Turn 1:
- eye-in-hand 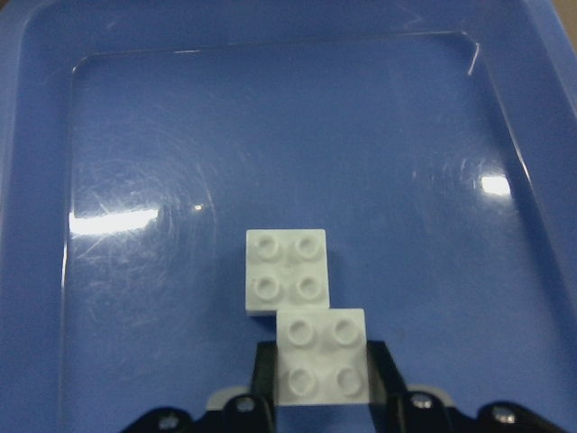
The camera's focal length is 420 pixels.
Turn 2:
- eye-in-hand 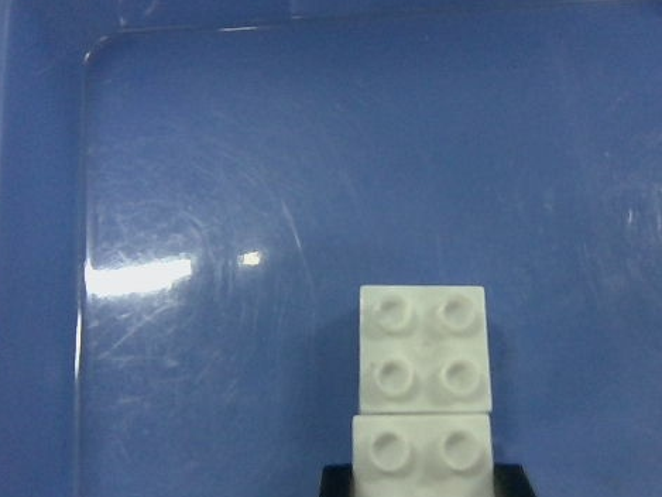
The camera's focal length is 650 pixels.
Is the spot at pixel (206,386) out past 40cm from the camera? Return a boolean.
false
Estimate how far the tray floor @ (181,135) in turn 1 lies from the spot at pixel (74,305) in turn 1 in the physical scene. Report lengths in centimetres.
~8.9cm
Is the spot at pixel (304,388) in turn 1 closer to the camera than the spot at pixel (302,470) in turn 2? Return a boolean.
true
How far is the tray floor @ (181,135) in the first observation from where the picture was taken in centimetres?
~20.2cm
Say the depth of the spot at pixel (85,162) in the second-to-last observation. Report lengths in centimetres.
~19.4cm
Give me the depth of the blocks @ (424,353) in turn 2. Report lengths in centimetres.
~15.7cm
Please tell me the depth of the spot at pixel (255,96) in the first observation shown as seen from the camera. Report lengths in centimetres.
~21.2cm
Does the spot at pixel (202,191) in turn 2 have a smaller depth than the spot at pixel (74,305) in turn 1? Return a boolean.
false
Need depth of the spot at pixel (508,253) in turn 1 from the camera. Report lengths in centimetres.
~19.0cm
